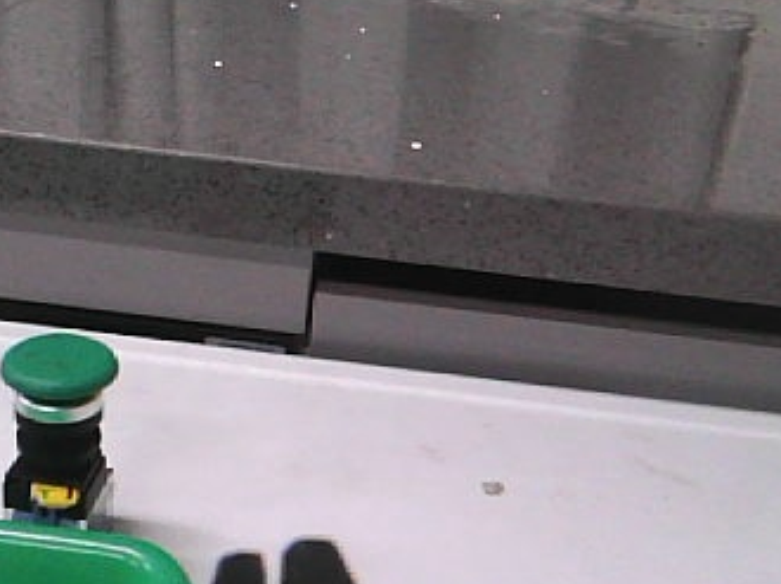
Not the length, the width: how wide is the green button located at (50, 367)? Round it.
4 cm
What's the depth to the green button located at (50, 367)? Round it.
38 cm
